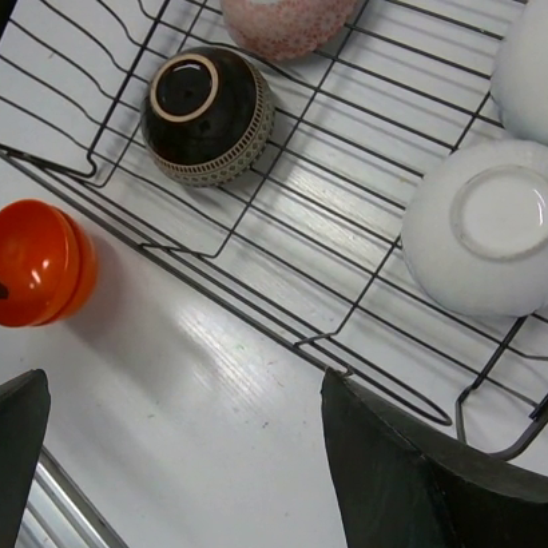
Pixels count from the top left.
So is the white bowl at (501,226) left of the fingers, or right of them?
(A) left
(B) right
(B)
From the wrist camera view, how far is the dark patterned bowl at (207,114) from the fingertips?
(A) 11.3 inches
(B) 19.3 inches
(A)
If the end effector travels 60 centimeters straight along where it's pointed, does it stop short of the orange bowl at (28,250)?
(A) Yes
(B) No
(B)
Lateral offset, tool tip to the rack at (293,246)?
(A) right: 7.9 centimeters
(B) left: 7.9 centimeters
(A)
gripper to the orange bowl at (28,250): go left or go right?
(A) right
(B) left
(B)
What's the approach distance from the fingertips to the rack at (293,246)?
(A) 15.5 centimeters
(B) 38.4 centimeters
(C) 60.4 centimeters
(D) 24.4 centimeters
(D)
